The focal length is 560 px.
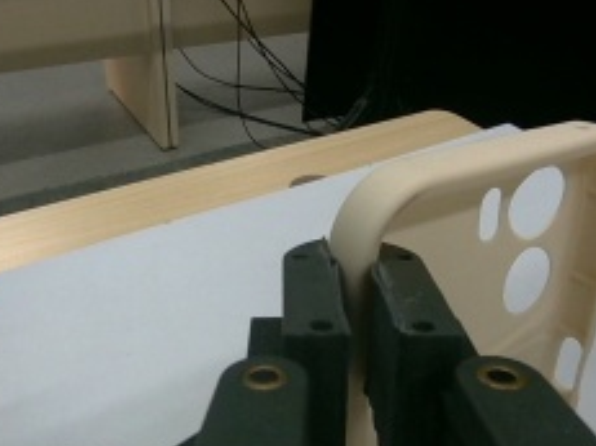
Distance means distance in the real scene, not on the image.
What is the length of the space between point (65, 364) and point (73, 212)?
0.190 metres

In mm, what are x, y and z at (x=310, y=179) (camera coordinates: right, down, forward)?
(13, -42, 541)

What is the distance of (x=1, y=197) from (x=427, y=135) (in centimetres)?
141.2

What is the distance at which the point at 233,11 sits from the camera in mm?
1724

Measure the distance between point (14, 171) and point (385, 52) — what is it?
1172 mm

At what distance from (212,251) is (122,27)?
1411 mm

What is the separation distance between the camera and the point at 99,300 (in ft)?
1.182

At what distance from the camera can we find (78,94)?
7.290ft

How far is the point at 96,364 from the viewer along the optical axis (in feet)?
1.041

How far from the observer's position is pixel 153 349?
1.083 feet

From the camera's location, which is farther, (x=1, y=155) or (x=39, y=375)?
(x=1, y=155)

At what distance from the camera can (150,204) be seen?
19.28 inches

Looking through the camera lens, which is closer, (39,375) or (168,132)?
(39,375)

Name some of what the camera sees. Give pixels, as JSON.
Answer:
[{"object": "case", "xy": [514, 238]}]

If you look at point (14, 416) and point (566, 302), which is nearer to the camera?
point (566, 302)

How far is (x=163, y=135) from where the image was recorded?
73.09 inches

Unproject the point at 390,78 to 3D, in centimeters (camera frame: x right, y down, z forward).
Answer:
(24.6, -38.0, 149.9)

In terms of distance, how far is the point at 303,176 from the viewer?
54.4cm
